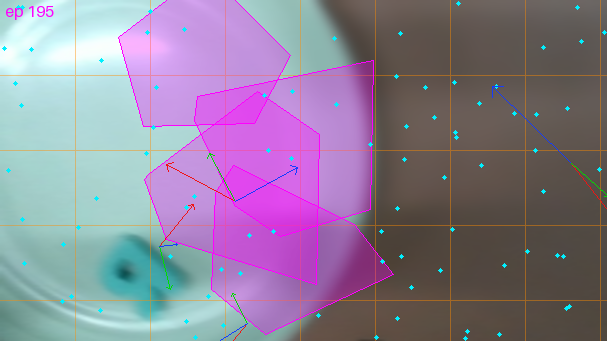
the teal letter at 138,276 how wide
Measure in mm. 33 mm
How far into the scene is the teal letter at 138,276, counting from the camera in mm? 262 mm
